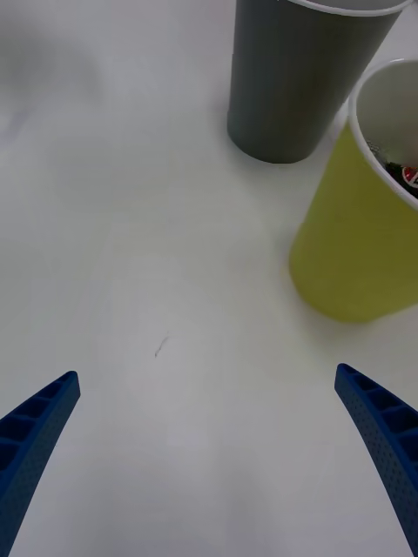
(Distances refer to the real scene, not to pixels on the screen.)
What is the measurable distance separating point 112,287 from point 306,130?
343mm

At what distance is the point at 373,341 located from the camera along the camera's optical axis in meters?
0.421

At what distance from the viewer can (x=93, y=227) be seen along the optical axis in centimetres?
44.5

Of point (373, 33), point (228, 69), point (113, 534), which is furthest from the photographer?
point (228, 69)

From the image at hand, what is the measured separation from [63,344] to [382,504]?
1.230 ft

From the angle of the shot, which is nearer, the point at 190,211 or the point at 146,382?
the point at 146,382

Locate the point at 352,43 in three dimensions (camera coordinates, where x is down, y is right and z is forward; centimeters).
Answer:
(-25.9, 15.9, 36.7)

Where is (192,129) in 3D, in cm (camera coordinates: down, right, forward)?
(-24.5, -2.2, 55.0)

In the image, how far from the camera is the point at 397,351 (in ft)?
1.373

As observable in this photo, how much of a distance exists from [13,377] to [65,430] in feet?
0.260

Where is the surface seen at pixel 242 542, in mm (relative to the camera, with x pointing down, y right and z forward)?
(245, 35, 316)

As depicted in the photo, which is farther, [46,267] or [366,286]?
[46,267]

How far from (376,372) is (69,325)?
1.190 feet

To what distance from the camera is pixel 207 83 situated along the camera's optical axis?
0.602 meters

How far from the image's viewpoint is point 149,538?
30.6 centimetres

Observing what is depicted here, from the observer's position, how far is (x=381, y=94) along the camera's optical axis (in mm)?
325

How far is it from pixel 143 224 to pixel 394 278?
304mm

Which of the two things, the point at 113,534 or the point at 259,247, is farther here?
the point at 259,247

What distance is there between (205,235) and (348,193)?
0.708 feet

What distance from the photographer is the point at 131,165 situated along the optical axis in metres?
0.499

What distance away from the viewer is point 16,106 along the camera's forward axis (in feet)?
1.713

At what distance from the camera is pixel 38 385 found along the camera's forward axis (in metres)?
0.352

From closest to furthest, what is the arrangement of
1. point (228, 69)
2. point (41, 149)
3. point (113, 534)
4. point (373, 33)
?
point (113, 534), point (373, 33), point (41, 149), point (228, 69)
